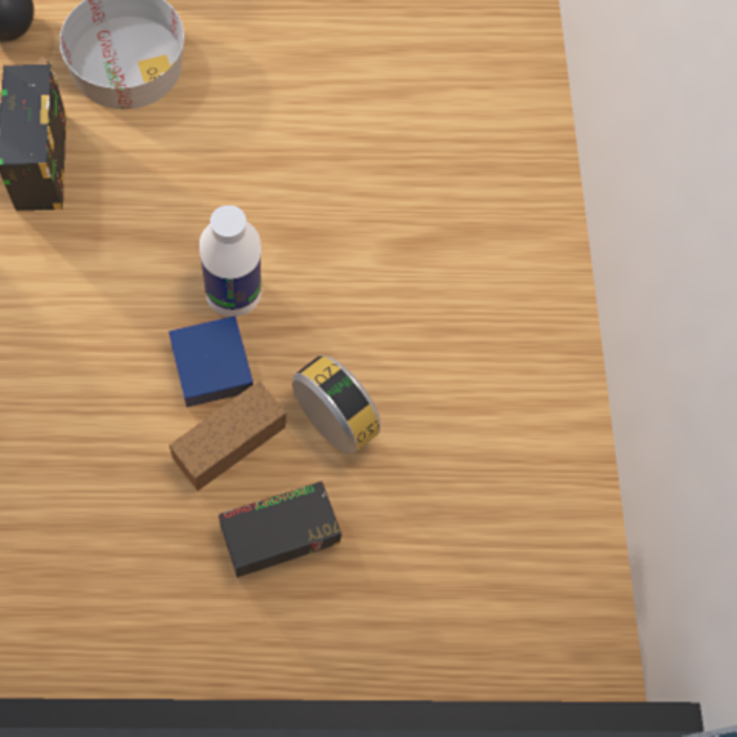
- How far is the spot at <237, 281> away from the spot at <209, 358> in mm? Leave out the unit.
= 75
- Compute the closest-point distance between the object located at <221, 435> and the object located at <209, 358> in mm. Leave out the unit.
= 7
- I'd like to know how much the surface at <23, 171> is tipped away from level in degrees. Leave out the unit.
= 88
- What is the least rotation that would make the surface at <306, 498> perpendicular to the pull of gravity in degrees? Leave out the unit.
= 0
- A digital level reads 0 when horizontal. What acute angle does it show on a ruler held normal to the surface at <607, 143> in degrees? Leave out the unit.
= 0
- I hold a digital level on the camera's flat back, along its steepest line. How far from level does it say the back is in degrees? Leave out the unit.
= 23
